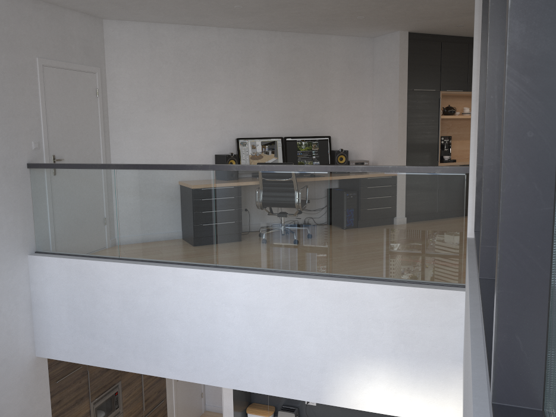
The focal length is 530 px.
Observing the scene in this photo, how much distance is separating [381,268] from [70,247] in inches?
118

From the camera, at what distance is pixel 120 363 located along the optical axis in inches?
196

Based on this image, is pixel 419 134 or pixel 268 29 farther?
pixel 419 134

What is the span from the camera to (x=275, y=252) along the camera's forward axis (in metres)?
4.41

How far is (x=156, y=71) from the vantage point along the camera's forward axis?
645 centimetres

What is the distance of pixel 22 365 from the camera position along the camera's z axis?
5.16 m

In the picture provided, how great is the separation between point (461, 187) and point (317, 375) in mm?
1885

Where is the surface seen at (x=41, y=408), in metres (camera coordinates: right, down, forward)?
(-2.44, 2.06, 5.43)

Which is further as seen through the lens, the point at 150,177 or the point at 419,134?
the point at 419,134

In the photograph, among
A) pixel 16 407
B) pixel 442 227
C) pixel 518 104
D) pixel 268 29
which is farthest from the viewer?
pixel 268 29

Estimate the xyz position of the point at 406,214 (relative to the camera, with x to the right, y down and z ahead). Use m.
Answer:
(0.97, 0.04, 4.01)

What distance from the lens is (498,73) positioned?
2.41 m

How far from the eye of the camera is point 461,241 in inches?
154

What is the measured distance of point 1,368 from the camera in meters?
4.92

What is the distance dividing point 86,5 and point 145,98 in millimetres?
1322

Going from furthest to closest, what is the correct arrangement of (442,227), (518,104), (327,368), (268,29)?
(268,29)
(327,368)
(442,227)
(518,104)

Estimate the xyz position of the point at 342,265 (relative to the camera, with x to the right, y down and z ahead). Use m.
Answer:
(0.52, 0.46, 4.23)

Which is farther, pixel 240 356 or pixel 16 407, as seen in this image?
pixel 16 407

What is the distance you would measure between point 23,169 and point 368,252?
11.1ft

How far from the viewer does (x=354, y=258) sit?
4193 mm

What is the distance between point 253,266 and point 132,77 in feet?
10.4

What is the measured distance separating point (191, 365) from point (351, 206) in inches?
80.5

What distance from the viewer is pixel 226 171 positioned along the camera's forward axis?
4448 mm
